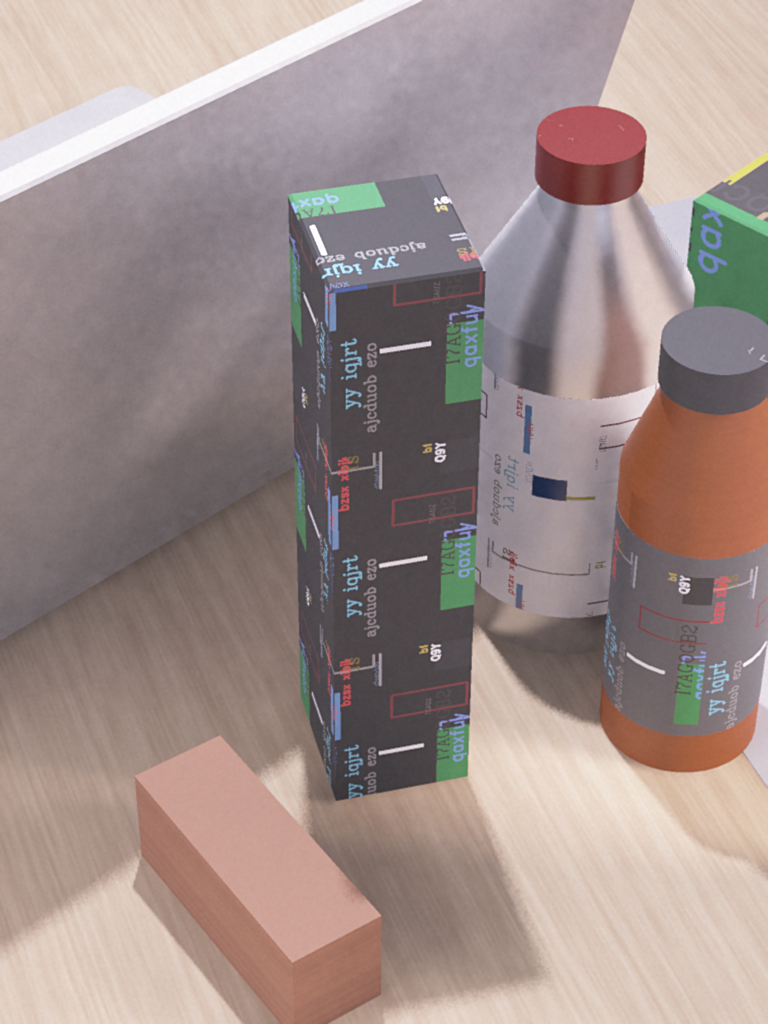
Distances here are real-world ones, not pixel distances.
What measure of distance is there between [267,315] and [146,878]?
16.8cm

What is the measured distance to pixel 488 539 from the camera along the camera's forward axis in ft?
2.49

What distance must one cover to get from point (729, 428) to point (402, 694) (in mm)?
119

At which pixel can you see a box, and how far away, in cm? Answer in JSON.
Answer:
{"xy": [386, 477], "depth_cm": 65.4}

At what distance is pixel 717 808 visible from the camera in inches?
28.60

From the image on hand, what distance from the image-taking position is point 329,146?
70.7 centimetres

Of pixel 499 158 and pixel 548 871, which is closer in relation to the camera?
pixel 548 871

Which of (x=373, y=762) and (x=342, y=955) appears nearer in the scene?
(x=342, y=955)

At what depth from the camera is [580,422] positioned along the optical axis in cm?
71.6

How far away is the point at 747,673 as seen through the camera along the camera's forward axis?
2.358ft

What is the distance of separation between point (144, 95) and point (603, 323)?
0.35 m

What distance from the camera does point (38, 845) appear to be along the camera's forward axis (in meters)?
0.71

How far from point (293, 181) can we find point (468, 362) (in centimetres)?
9.9

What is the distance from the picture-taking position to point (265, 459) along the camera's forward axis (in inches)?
32.30

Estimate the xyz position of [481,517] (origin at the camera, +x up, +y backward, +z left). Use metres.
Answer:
(-0.002, -0.758, -0.029)

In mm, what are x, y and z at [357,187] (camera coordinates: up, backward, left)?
(82, -646, 7)

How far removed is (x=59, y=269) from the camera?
652mm
